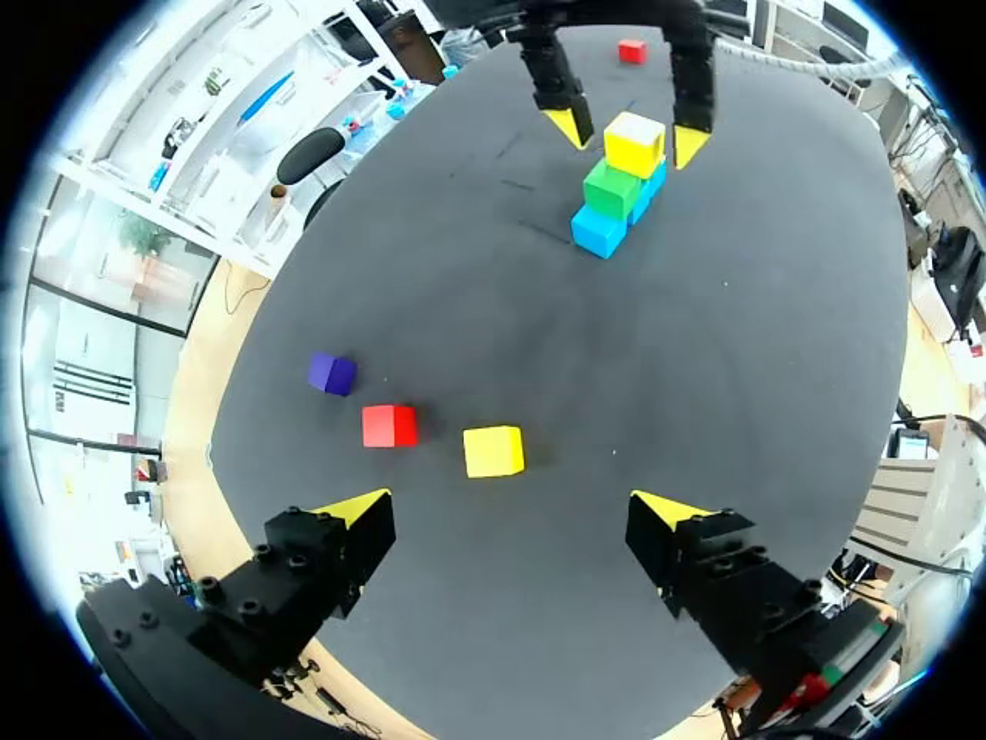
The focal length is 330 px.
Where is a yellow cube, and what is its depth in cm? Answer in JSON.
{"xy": [495, 447], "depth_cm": 19.3}
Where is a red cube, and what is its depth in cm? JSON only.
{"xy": [389, 424], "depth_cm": 21.6}
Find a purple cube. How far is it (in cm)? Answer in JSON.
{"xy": [330, 373], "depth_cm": 24.3}
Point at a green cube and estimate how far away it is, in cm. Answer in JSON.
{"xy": [610, 191], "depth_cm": 17.2}
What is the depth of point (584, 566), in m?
0.19
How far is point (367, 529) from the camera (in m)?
0.09
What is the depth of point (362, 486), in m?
0.25
